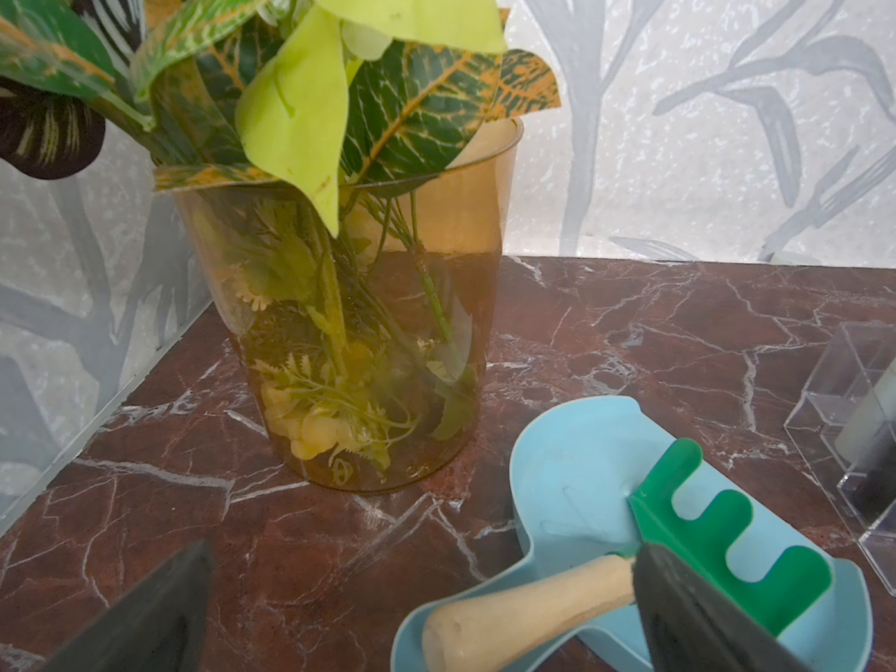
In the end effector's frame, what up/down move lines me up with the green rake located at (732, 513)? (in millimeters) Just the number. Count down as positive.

67

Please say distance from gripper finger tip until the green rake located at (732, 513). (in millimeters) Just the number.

169

